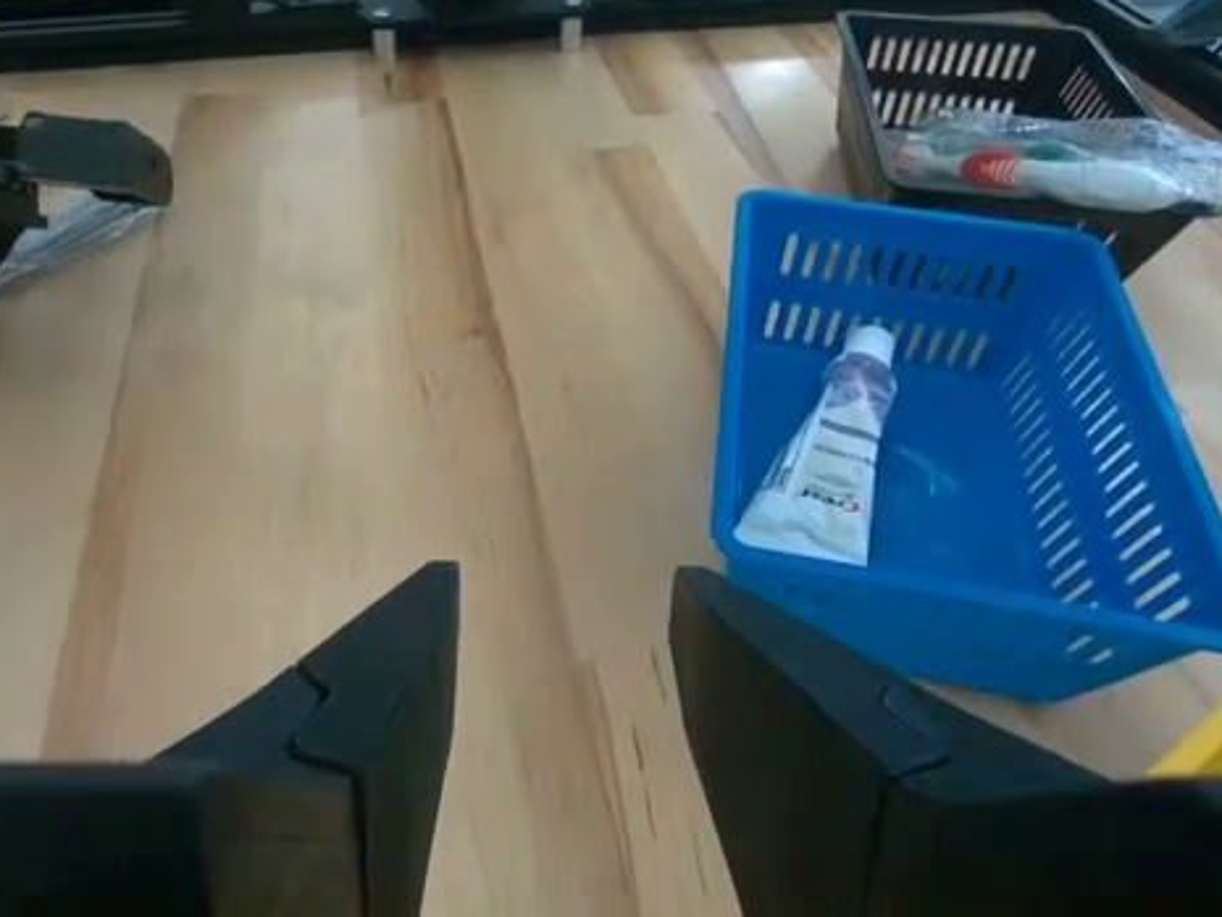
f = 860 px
Question: Sharing only one half of the picture, left or right, which half would mostly show the black bin at x=926, y=64?
Answer: right

Question: Tapping the black bin at x=926, y=64 on its right edge sends it which way, toward the centre or away from the centre of the image?
Answer: toward the centre

Question: To centre the blue bin at x=1055, y=574 by trimming the frame, which side should I trim, right or left?
Answer: left

